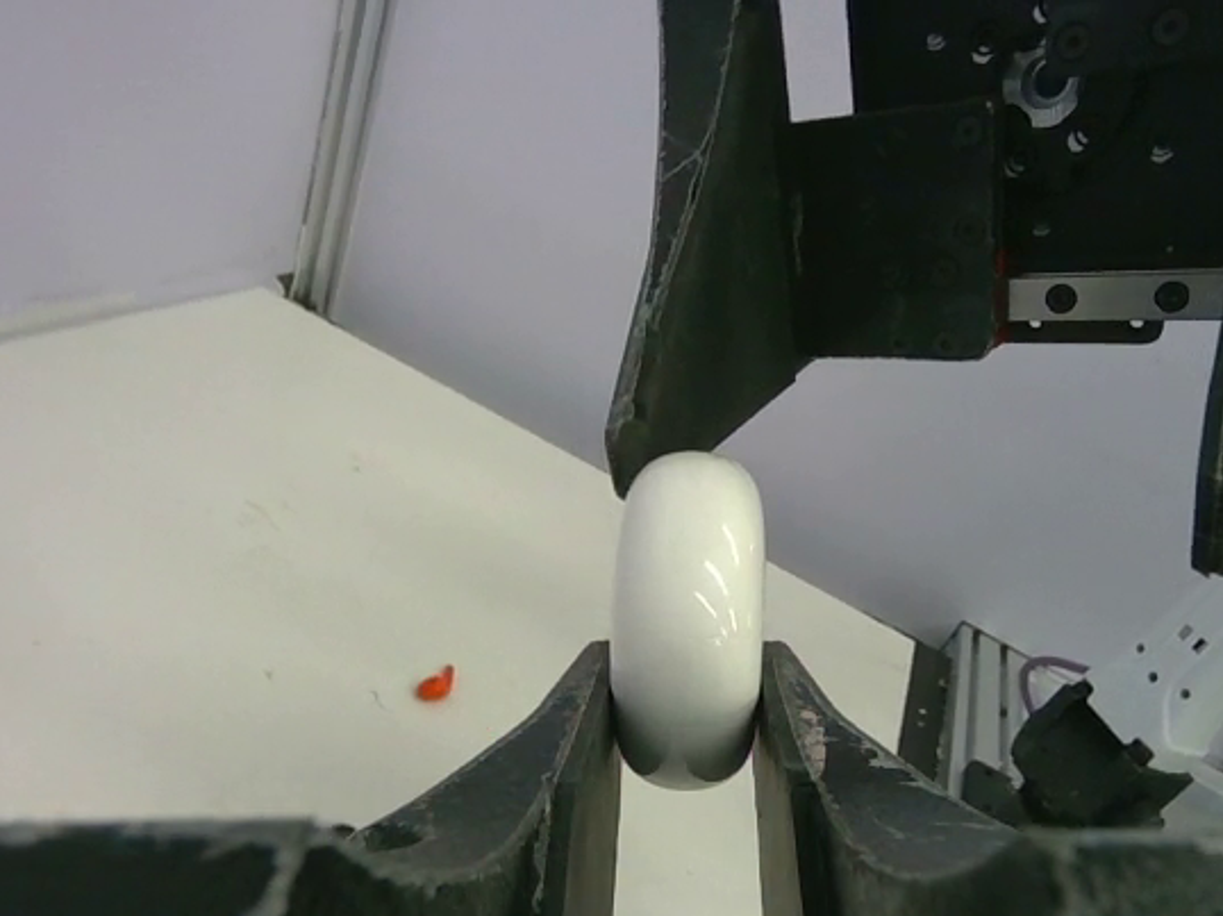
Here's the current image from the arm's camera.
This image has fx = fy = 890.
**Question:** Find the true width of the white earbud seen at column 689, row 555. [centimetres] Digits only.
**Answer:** 1.9

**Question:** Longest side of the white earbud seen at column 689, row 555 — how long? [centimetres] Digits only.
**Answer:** 4.4

